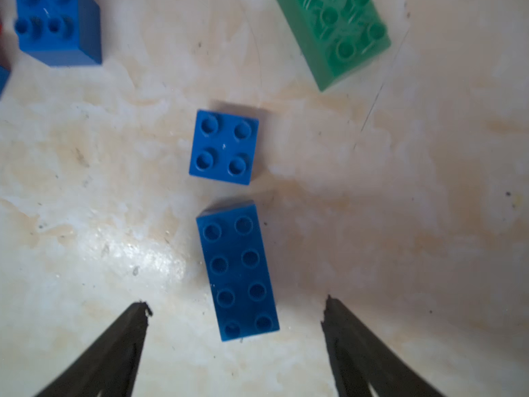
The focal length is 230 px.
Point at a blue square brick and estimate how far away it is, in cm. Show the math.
Position in the image: (223, 147)
Endpoints: (192, 142), (254, 152)
Size in the image = √((254 - 192)² + (152 - 142)²) = 63 px
Physical size ≈ 3.2 cm
Depth = focal length · physical size / size in the image = 230 · 3.2 / 63 = 11.7 cm
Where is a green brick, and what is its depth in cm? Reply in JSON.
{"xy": [338, 31], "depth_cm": 11.3}
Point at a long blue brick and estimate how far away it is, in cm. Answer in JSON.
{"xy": [238, 271], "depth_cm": 12.0}
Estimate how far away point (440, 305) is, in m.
0.139
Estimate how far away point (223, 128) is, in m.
0.118
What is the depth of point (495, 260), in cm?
13.7
